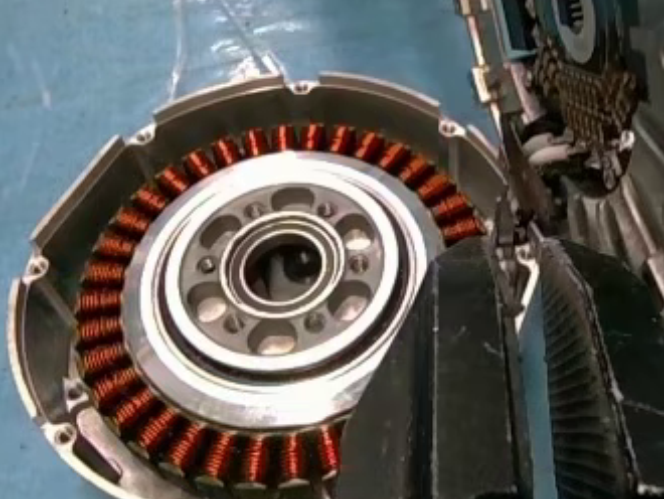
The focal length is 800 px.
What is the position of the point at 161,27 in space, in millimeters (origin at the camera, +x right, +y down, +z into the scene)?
(-51, -67, 241)

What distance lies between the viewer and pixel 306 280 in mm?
156

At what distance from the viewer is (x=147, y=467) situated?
142 mm

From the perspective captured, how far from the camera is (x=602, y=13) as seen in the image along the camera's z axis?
3.95 inches

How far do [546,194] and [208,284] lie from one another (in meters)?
0.06

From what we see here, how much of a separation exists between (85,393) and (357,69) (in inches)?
4.63

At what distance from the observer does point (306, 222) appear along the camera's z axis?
15.6cm

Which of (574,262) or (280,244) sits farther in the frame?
(280,244)

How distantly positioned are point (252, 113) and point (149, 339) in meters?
0.06

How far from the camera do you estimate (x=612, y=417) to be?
0.217ft

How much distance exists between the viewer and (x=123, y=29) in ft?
0.79

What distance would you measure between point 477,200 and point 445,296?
8.6cm

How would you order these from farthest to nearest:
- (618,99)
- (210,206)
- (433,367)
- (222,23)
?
1. (222,23)
2. (210,206)
3. (618,99)
4. (433,367)

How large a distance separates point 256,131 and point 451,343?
4.27 inches

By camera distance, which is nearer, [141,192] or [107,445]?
[107,445]

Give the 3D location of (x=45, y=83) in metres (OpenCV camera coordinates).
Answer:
(-0.081, -0.047, 0.231)

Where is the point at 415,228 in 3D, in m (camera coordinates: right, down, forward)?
(0.016, -0.004, 0.154)

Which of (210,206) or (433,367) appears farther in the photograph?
(210,206)

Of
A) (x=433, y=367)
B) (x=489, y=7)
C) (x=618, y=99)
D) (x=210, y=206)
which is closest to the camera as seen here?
(x=433, y=367)

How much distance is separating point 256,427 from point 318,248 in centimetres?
3.5

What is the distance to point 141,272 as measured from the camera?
15.6 cm

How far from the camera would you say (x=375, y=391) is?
75 millimetres

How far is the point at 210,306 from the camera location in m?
0.15
